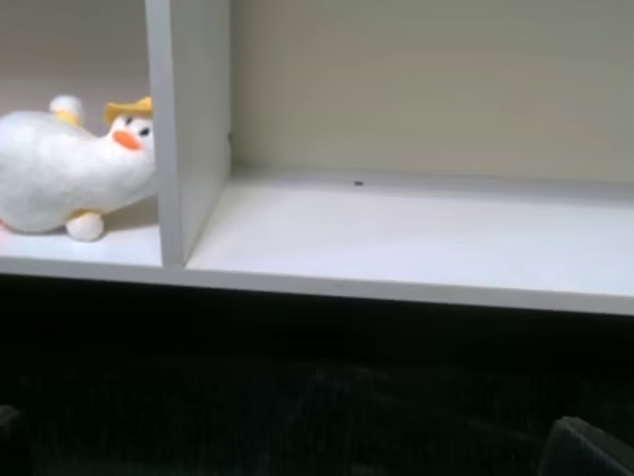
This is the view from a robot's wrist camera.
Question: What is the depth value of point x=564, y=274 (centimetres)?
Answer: about 32.5 centimetres

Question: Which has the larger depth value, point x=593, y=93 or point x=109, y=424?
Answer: point x=593, y=93

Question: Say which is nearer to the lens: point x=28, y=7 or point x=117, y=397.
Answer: point x=117, y=397

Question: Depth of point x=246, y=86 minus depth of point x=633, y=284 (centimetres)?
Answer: about 11.0 centimetres

